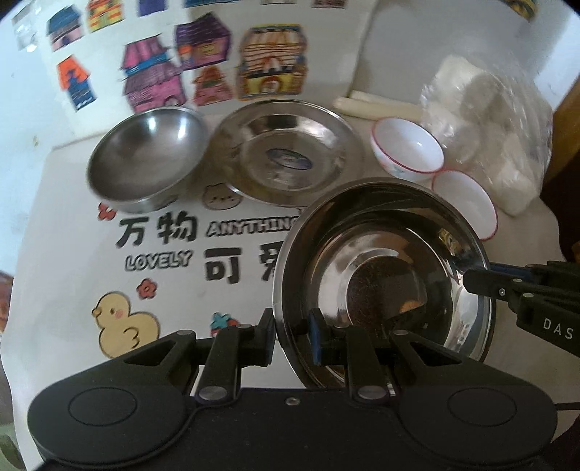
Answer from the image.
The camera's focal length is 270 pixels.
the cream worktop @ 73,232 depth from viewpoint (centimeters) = 22.9
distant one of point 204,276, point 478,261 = point 204,276
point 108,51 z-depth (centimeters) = 18.9
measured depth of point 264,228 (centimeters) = 25.2
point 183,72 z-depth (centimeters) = 25.0
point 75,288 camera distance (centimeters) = 20.5
